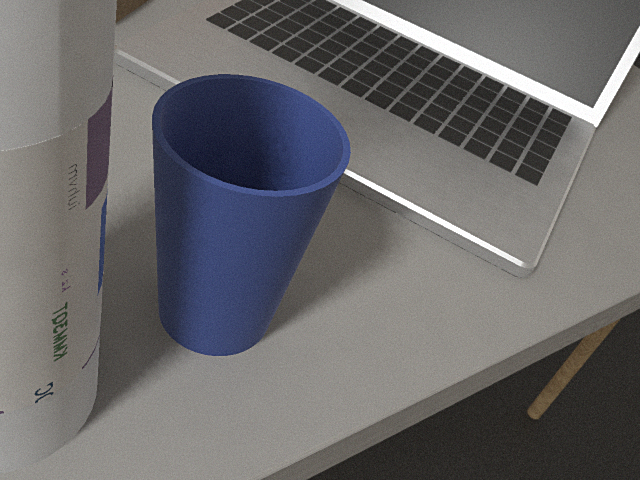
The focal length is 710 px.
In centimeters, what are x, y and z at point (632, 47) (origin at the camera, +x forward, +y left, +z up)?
(53.9, -23.7, 14.6)

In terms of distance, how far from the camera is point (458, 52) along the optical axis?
22.50 inches

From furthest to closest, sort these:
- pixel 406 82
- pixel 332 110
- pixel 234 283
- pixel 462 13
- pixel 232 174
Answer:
pixel 462 13 > pixel 406 82 > pixel 332 110 > pixel 232 174 > pixel 234 283

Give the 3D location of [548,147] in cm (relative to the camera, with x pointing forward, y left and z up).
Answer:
(50.4, -16.2, 6.5)

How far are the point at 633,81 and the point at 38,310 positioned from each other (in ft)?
1.968

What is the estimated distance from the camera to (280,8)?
0.559 meters

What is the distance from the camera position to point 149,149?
41.7 cm

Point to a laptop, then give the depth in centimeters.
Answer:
(428, 97), 51.4 centimeters

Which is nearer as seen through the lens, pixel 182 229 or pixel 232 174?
pixel 182 229

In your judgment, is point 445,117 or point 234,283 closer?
point 234,283

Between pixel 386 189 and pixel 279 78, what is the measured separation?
0.121 m

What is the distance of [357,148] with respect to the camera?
0.448 m

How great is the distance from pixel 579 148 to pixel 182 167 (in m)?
0.361

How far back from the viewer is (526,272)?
1.342 feet

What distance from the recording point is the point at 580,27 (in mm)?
548

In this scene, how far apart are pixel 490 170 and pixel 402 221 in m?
0.082

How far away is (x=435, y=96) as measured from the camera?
0.520 m

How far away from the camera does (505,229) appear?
42.5 centimetres
